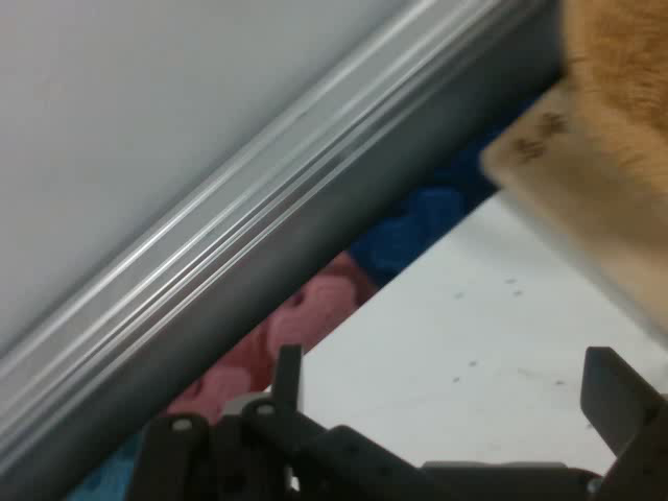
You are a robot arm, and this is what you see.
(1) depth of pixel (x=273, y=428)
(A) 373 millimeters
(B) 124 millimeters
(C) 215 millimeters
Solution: (B) 124 millimeters
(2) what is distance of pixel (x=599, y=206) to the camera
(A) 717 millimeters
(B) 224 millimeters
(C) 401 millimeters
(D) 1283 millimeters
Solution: (C) 401 millimeters
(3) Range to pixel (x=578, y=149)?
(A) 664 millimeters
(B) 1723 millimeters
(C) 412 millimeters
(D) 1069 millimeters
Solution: (C) 412 millimeters
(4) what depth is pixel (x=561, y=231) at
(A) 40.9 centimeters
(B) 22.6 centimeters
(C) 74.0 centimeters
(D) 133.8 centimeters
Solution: (A) 40.9 centimeters
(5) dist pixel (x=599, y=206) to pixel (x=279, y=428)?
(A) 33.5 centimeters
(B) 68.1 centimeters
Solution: (A) 33.5 centimeters
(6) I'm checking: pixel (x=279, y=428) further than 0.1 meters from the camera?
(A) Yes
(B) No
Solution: (A) Yes
